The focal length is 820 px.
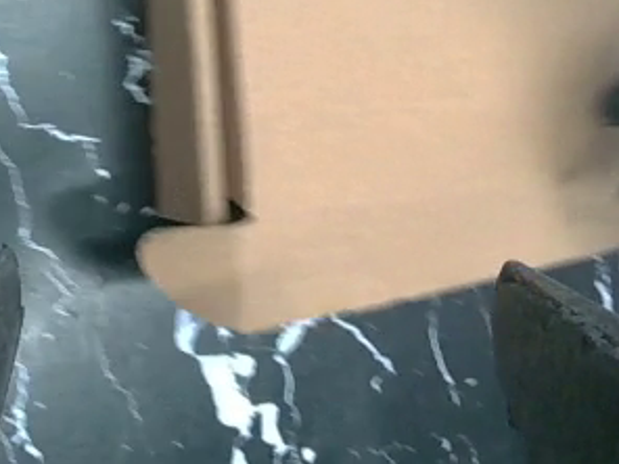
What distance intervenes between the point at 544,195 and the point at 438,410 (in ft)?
0.308

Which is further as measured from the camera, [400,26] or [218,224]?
[400,26]

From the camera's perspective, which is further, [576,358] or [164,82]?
[164,82]

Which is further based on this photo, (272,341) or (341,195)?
(272,341)

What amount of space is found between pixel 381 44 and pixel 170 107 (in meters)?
0.061

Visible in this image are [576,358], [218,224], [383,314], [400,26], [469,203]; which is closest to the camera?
[576,358]

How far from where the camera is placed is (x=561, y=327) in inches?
4.55

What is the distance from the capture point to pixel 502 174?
0.853 ft

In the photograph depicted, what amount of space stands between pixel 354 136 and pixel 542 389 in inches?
4.39

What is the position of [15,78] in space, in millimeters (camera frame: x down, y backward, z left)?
(-40, -206, 76)

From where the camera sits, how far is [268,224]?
0.206m

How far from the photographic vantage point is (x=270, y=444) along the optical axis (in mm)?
269

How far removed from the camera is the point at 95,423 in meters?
0.231

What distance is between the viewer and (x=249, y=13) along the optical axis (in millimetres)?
202

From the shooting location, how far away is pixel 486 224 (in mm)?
257

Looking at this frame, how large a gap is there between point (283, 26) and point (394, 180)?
54 mm

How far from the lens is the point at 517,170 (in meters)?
0.264

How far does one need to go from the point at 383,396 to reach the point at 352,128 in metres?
0.116

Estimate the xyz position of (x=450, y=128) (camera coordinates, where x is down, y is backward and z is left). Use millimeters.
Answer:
(-31, -244, -41)

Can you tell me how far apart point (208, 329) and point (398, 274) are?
6.0 cm

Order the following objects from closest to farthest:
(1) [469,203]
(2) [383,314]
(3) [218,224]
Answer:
1. (3) [218,224]
2. (1) [469,203]
3. (2) [383,314]

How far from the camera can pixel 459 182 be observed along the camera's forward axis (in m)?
0.247

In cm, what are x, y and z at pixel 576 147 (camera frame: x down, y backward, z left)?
(-2.9, -28.4, -9.1)
